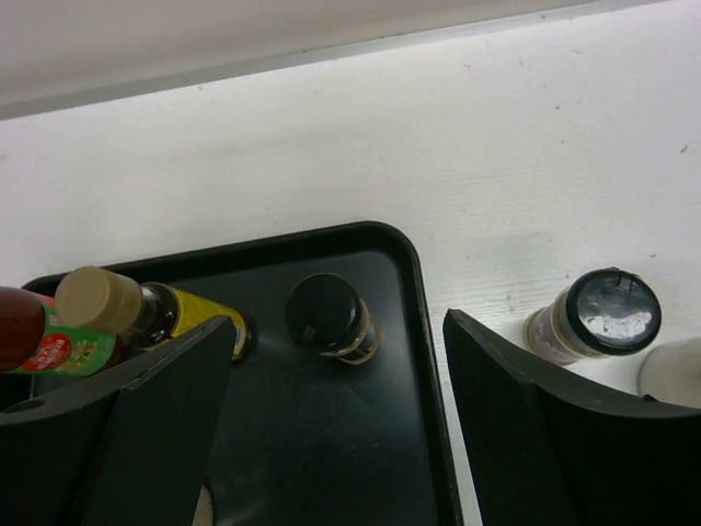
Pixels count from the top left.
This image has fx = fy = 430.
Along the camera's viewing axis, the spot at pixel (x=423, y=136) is 358 millimeters out.
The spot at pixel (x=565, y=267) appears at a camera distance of 310 millimeters.
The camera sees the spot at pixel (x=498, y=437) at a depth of 95 millimeters.
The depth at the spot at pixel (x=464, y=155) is 347 millimeters.
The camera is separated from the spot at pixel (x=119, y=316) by 199 millimeters.
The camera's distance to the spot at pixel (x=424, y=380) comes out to 296 millimeters.
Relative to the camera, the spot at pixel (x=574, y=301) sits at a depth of 204 millimeters.
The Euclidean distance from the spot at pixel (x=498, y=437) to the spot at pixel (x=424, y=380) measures 206 millimeters.
